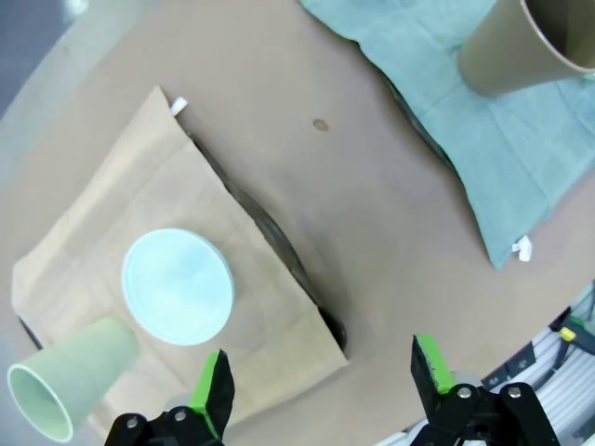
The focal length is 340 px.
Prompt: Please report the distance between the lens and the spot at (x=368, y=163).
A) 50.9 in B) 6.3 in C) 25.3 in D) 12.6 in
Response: D

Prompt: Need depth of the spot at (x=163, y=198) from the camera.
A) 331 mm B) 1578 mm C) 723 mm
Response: A

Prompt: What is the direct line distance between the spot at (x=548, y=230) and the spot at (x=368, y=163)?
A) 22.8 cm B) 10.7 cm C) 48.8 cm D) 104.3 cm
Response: A

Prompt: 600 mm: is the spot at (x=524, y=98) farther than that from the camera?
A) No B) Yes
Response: A

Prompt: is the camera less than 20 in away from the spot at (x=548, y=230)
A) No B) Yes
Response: B

